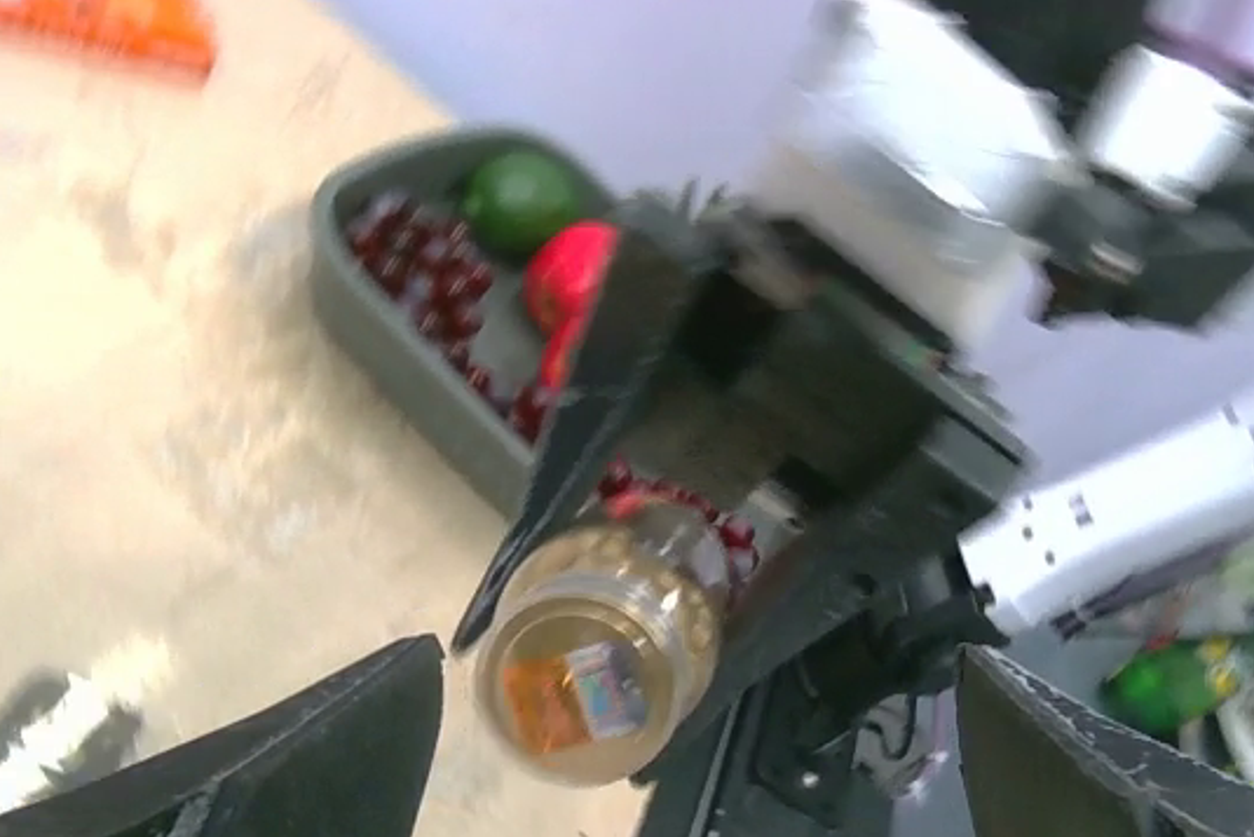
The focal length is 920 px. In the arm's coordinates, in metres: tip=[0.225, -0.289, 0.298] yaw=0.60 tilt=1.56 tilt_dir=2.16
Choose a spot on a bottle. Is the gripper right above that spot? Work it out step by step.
Bottle: at (596, 662)
Where the gripper would land: (573, 746)
Offset right in the image ≈ -0.003 m
Offset up in the image ≈ 0.012 m
Image right, in the arm's axes = (cos(yaw), sin(yaw)) = (cos(0.60), sin(0.60)) = (0.825, 0.565)
Image up, in the arm's axes = (-sin(yaw), cos(yaw)) = (-0.565, 0.825)
Move = offset right × image right + offset up × image up = -0.003 × (0.825, 0.565) + 0.012 × (-0.565, 0.825) = (-0.009, 0.008) m
Target = tip + move = (0.225, -0.289) + (-0.009, 0.008) = (0.216, -0.281) m
Length of the move = √((-0.009)² + 0.008²) = 0.012 m
Lined up (within 0.02 m)? 0.012 < 0.02, so yes
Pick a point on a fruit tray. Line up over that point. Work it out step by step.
Fruit tray: at (460, 388)
Where the gripper would land: (573, 746)
Offset right in the image ≈ 0.004 m
Offset up in the image ≈ 0.270 m
Image right, in the arm's axes = (cos(yaw), sin(yaw)) = (cos(0.60), sin(0.60)) = (0.825, 0.565)
Image up, in the arm's axes = (-sin(yaw), cos(yaw)) = (-0.565, 0.825)
Move = offset right × image right + offset up × image up = 0.004 × (0.825, 0.565) + 0.270 × (-0.565, 0.825) = (-0.149, 0.225) m
Target = tip + move = (0.225, -0.289) + (-0.149, 0.225) = (0.076, -0.064) m
Length of the move = √((-0.149)² + 0.225²) = 0.270 m
Lined up before moving (within 0.02 m)? 0.270 ≥ 0.02, so no
